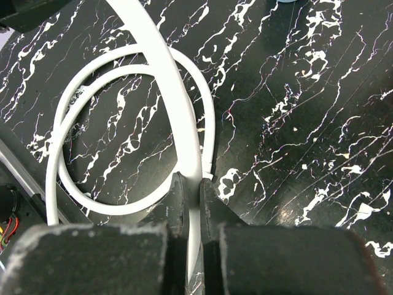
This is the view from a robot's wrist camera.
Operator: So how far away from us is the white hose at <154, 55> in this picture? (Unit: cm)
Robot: 12.6
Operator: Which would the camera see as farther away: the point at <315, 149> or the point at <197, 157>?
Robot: point at <315, 149>
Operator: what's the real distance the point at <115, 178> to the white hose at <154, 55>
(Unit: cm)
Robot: 28.1
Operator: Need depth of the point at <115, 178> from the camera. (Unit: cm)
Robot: 37.0
